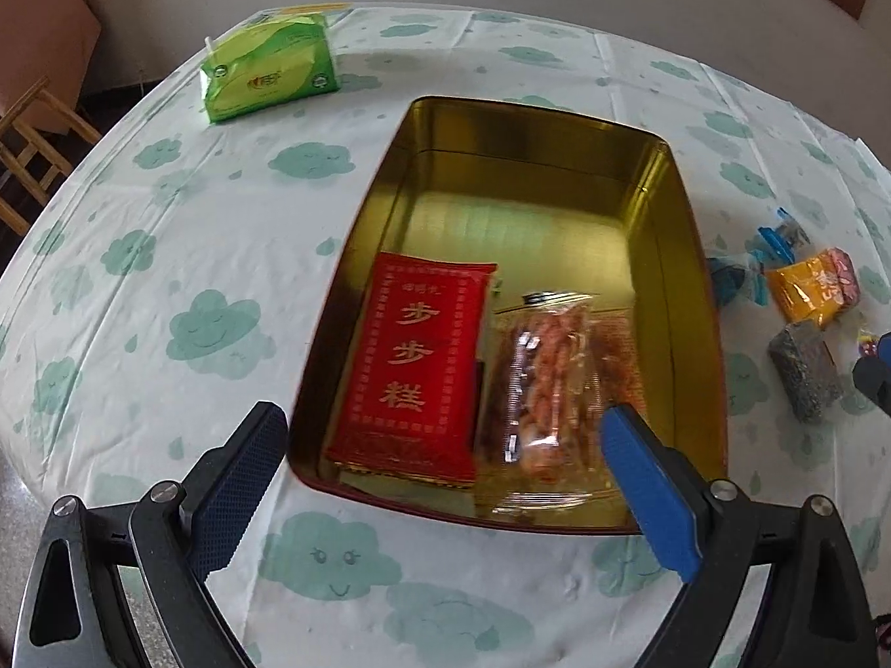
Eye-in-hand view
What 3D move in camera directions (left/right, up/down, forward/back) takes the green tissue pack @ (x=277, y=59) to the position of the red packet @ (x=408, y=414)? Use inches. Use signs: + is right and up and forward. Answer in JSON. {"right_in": 5.4, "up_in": -10.4, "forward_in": -5.7}
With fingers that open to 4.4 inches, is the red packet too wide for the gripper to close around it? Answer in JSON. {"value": false}
